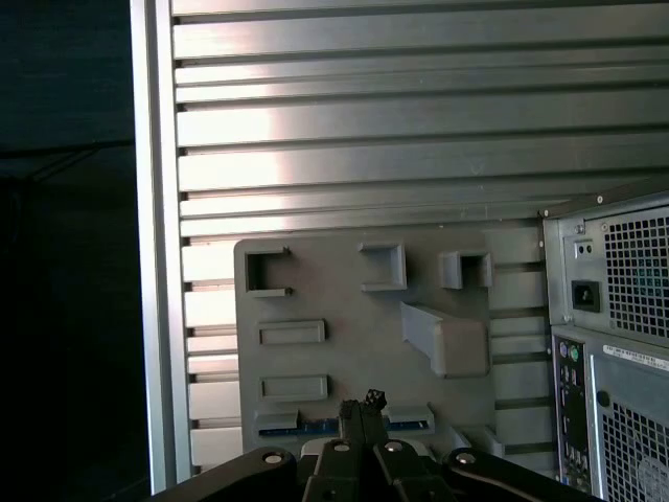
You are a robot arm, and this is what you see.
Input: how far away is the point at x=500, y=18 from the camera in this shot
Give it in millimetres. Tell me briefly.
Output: 372 mm, roughly.
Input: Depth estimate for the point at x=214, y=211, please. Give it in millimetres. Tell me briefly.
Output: 366 mm.
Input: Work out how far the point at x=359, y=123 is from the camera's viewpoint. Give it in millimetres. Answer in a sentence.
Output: It's roughly 368 mm from the lens.
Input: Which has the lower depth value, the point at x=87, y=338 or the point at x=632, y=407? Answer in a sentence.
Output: The point at x=632, y=407 is nearer the lens.
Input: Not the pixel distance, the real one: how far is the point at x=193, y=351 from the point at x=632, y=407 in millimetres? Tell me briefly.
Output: Roughly 329 mm in a straight line.
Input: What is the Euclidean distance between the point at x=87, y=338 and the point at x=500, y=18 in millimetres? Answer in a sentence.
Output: I'd say 1256 mm.
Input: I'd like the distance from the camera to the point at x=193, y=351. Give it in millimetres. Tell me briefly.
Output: Looks like 362 mm.
